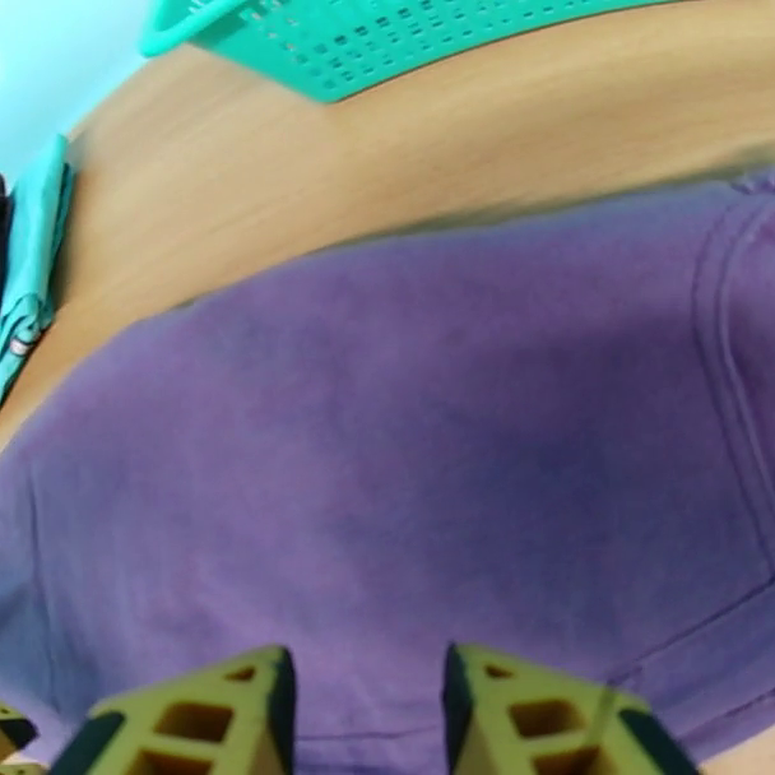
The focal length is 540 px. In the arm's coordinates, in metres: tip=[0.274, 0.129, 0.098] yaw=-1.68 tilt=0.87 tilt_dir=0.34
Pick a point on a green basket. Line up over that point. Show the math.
Green basket: pixel (326, 50)
Spot straight below the gripper: (486, 619)
Error right in the picture ~ -0.041 m
Error up in the picture ~ 0.230 m
Picture right, in the arm's axes = (cos(yaw), sin(yaw)) = (cos(-1.68), sin(-1.68)) = (-0.109, -0.994)
Picture up, in the arm's axes = (-sin(yaw), cos(yaw)) = (0.994, -0.109)
Move = error right * picture right + error up * picture up = -0.041 * (-0.109, -0.994) + 0.230 * (0.994, -0.109) = (0.233, 0.016) m
New position = tip + move = (0.274, 0.129) + (0.233, 0.016) = (0.507, 0.145) m
Length of the move = sqrt(0.233**2 + 0.016**2) = 0.234 m
Lined up before moving (within 0.02 m)? 0.234 >= 0.02, so no
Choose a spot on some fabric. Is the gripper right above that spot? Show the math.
Fabric: pixel (564, 440)
Spot straight below the gripper: (486, 619)
Error right in the picture ~ 0.026 m
Error up in the picture ~ 0.052 m
Picture right, in the arm's axes = (cos(yaw), sin(yaw)) = (cos(-1.68), sin(-1.68)) = (-0.109, -0.994)
Picture up, in the arm's axes = (-sin(yaw), cos(yaw)) = (0.994, -0.109)
Move = error right * picture right + error up * picture up = 0.026 * (-0.109, -0.994) + 0.052 * (0.994, -0.109) = (0.049, -0.032) m
New position = tip + move = (0.274, 0.129) + (0.049, -0.032) = (0.323, 0.097) m
Length of the move = sqrt(0.049**2 + (-0.032)**2) = 0.059 m
Lined up (within 0.02 m)? 0.059 >= 0.02, so no
